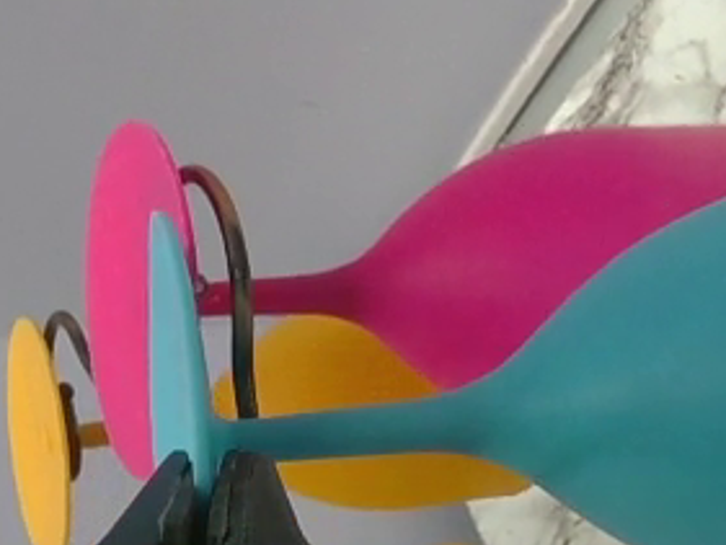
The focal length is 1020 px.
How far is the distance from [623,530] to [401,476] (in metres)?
0.15

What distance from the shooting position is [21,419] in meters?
0.31

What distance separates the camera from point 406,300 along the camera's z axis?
23.4 centimetres

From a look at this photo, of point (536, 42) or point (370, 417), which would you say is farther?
point (536, 42)

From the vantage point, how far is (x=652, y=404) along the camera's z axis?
0.507 feet

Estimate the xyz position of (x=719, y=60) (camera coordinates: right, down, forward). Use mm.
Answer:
(170, -101, 511)

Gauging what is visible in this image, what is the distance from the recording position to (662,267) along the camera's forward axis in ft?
0.55

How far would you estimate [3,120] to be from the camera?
21.14 inches

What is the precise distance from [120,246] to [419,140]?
465 mm

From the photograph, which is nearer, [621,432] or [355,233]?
[621,432]

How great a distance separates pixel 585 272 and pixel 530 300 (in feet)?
0.04

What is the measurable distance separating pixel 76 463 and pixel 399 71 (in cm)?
39.1

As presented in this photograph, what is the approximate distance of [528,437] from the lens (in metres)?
0.16

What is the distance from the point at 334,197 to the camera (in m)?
0.69

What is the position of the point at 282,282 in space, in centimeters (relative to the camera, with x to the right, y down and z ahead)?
(-1.8, 0.2, 22.6)

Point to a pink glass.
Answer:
(567, 228)

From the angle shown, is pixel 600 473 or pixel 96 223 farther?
pixel 96 223

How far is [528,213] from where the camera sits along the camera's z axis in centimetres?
23.8
